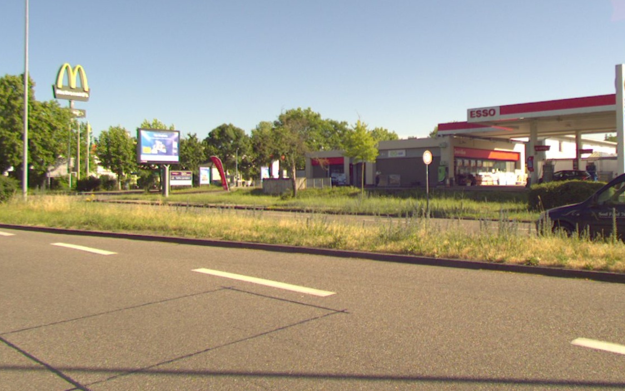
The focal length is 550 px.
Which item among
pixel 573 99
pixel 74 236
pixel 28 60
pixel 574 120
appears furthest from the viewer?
pixel 574 120

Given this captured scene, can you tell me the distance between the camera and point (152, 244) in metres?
12.9

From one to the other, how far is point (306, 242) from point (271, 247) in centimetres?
72

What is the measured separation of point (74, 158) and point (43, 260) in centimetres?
7581

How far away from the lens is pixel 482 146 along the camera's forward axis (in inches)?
1990

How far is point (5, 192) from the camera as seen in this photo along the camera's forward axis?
25826 millimetres

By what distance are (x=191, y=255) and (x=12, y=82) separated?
264ft

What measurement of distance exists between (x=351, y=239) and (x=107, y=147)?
6677 cm

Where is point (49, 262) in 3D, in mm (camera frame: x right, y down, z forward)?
(-4748, 1169, 10621)

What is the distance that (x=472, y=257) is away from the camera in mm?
8754

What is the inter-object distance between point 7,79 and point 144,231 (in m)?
78.7

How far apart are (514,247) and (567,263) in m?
1.12

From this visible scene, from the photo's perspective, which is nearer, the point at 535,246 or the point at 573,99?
the point at 535,246

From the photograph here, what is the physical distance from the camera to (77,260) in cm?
1070

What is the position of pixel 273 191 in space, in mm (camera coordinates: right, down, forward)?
(-3270, -418, 47874)

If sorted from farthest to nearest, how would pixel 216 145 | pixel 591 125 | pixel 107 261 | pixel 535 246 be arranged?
pixel 216 145 → pixel 591 125 → pixel 107 261 → pixel 535 246

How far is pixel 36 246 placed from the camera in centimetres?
1325

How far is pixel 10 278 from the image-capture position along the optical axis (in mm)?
9064

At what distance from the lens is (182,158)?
6117 cm

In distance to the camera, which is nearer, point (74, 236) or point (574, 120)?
point (74, 236)

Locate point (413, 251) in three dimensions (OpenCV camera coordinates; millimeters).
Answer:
(1737, 919, 9400)

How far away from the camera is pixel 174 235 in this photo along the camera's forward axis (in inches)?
524

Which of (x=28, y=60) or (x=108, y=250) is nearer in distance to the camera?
(x=108, y=250)
